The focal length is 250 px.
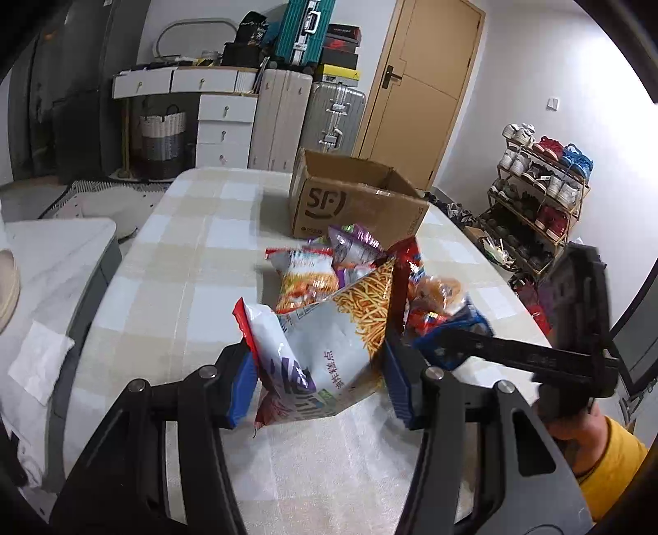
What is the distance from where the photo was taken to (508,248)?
156.5cm

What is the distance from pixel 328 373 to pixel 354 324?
0.023 m

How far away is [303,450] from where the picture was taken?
0.607 feet

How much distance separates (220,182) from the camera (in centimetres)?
56.8

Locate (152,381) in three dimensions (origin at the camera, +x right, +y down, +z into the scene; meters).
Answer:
(-0.174, 0.127, 0.190)

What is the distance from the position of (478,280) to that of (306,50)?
1.710 m

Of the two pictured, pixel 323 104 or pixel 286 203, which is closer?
pixel 286 203

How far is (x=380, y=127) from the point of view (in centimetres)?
225.8

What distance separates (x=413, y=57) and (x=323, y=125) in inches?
51.98

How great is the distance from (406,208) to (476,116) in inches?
104.69

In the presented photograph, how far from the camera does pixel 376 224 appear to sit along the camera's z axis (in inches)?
17.56

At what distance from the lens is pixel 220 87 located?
52.38 inches

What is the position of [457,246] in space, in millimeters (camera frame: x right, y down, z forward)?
(359, -28, 608)

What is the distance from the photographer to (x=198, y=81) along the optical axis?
1249mm

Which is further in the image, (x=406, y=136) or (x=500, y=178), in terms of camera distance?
(x=406, y=136)

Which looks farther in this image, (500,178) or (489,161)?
(489,161)

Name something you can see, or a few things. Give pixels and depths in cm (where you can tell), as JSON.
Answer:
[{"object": "shoe rack", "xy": [542, 197]}, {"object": "grey side cabinet", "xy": [82, 264]}, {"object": "blue packet", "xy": [473, 325], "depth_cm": 19.9}, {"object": "table", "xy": [198, 247], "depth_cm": 36.8}, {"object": "open cardboard box", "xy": [354, 202], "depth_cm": 41.6}, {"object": "door", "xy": [424, 82], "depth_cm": 194.3}]

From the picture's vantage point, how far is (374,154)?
2.463 metres
